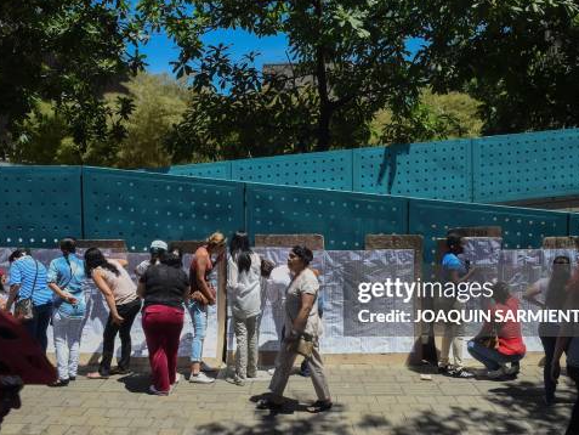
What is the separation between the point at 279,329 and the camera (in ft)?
26.5

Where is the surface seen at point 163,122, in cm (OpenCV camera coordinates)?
(-479, -361, 2383)

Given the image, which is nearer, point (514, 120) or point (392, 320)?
point (392, 320)

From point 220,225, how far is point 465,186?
4750 millimetres

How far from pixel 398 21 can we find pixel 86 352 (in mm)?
8357

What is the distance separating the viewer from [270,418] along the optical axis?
631 cm

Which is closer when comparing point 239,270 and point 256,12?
point 239,270

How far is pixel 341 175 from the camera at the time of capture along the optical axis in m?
10.7

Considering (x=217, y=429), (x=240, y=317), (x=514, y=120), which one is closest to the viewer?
(x=217, y=429)

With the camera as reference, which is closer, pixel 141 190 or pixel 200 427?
pixel 200 427

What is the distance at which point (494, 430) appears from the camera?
599 centimetres

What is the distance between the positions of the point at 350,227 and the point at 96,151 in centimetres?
1183

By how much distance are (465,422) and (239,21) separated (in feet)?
30.9

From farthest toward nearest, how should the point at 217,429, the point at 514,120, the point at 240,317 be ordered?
1. the point at 514,120
2. the point at 240,317
3. the point at 217,429

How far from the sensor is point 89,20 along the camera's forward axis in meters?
12.5

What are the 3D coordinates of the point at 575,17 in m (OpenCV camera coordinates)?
(5.52, -3.85, 12.29)

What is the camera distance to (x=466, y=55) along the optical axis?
12.4 m

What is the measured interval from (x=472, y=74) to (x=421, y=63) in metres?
1.07

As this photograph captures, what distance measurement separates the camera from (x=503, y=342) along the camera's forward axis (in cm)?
760

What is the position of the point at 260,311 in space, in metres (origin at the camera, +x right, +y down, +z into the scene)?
(-0.35, 1.12, 7.47)

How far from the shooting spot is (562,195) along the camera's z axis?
1150 centimetres

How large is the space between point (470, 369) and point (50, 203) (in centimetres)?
588

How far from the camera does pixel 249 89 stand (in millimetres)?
13400
